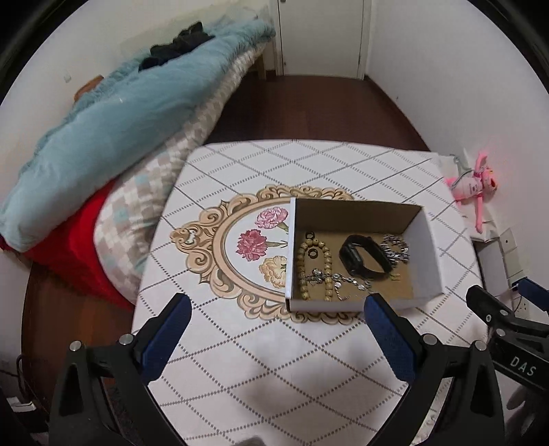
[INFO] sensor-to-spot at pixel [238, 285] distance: 10.4 inches
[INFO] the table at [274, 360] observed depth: 8.5 inches
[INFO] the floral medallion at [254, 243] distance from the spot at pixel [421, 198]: 12.1 inches
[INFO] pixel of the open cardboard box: [429, 254]
